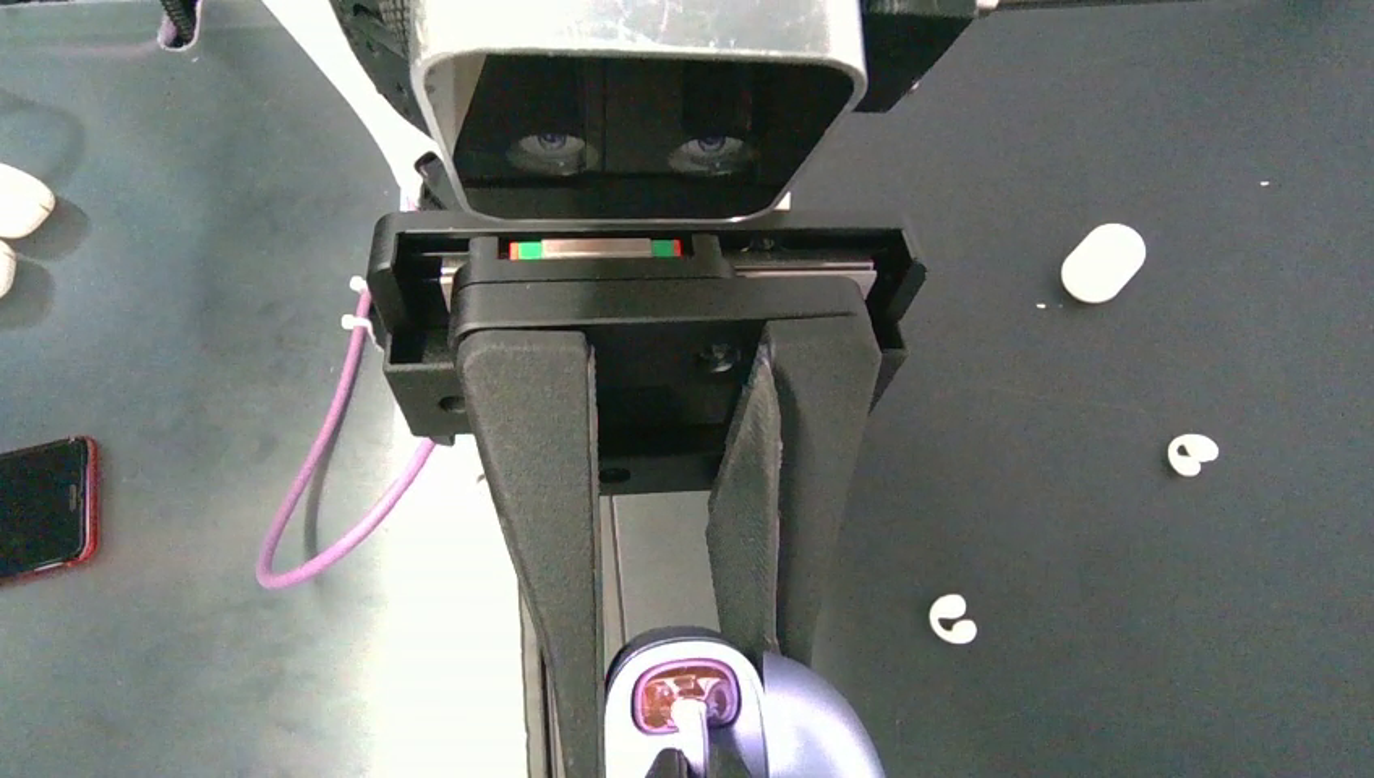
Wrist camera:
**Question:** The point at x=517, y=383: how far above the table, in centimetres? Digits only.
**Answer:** 31.7

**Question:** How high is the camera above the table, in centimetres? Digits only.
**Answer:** 42.4

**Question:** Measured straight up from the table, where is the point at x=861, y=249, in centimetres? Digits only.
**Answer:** 30.0

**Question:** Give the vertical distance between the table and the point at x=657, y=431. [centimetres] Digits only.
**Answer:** 27.5

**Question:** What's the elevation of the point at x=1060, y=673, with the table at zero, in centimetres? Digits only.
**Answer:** 0.0

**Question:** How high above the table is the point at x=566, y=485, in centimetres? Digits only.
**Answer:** 31.0

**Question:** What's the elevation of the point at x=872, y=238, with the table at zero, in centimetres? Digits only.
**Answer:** 30.3

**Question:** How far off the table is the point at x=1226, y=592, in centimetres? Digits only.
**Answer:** 0.0

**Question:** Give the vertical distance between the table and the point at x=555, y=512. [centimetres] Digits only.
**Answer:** 30.8

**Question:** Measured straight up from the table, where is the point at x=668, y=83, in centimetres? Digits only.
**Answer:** 36.6

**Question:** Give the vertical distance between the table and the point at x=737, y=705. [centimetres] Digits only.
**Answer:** 30.0

